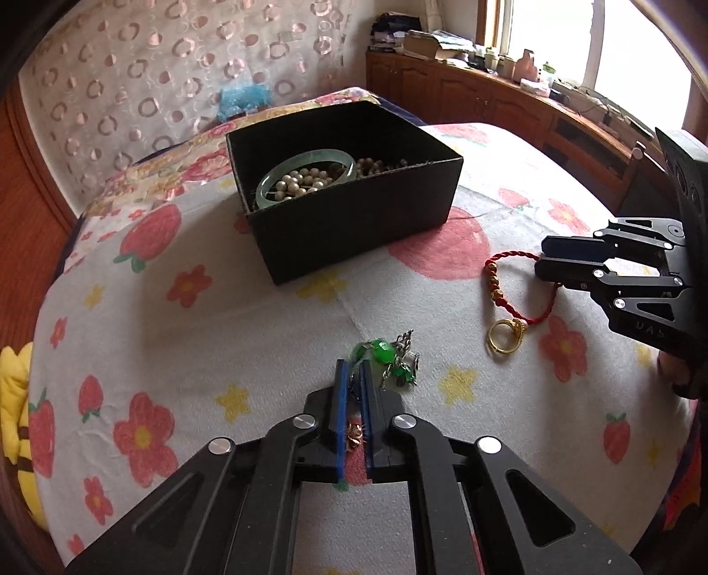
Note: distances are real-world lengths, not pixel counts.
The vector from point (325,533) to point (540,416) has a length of 122 millimeters.
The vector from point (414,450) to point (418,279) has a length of 110 millimeters.
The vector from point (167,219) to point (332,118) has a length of 174 millimeters.
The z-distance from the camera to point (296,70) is 1362 millimeters.
